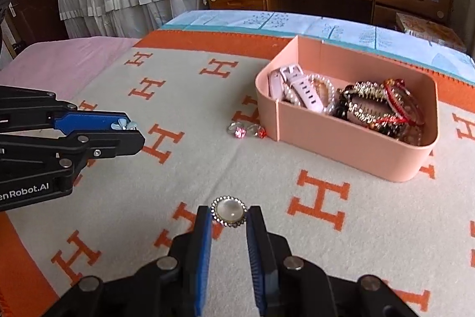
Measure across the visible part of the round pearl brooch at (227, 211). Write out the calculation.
Physical span: about 1.6 cm
Opposite edges: (224, 226), (231, 196)
Span in pixels = sqrt((231 - 224)^2 + (226 - 196)^2) = 31 px
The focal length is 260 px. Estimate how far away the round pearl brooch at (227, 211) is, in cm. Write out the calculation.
Depth = focal length * physical span / span in pixels = 260 * 1.6 / 31 = 13.4 cm
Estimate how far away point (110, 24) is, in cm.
150.8
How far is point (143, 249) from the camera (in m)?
0.190
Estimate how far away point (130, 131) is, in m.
0.168
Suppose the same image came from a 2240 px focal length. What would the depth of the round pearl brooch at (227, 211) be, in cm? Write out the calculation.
Depth = focal length * physical span / span in pixels = 2240 * 1.6 / 31 = 115.6 cm
